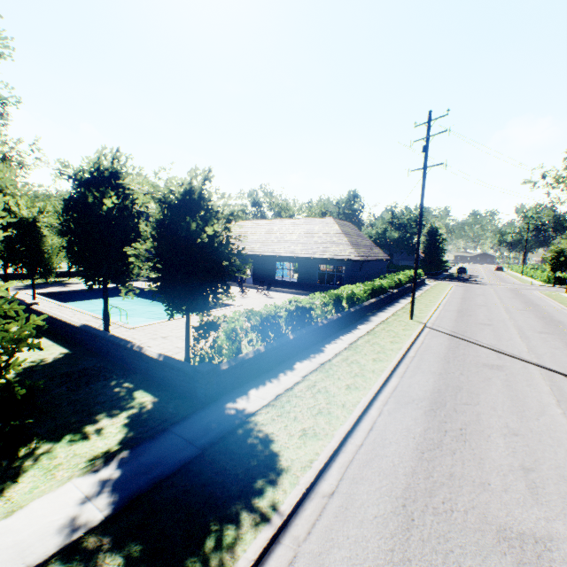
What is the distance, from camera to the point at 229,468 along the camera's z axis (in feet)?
16.9

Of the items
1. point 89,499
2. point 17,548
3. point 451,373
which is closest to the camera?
point 17,548

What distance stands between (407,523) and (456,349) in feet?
32.8

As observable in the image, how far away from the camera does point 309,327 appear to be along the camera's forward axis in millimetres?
12117

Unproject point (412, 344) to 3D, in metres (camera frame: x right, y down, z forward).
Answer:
(5.94, 2.79, 13.05)

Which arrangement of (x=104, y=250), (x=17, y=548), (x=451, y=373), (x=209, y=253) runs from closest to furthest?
(x=17, y=548), (x=209, y=253), (x=451, y=373), (x=104, y=250)

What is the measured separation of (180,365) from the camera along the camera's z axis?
7.86m

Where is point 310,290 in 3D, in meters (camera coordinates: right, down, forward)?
(2.69, 0.66, 28.17)

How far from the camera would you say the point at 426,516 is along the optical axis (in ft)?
14.6

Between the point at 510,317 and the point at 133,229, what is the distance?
23.6 metres

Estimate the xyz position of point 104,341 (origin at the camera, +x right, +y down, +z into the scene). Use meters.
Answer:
(-6.41, 2.09, 10.19)

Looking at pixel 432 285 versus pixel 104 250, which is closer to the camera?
pixel 104 250

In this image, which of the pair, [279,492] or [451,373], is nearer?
[279,492]

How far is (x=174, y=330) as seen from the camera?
44.9 feet

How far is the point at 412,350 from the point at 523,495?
24.5ft

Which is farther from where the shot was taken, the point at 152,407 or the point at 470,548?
the point at 152,407

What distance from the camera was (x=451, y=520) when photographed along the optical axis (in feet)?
14.5

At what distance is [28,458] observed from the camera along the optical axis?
17.6 feet

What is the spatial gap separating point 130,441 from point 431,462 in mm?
6075

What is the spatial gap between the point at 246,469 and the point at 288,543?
1.41 meters

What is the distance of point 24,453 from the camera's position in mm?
5488

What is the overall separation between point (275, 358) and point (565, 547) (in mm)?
7394

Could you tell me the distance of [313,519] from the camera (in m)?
4.36
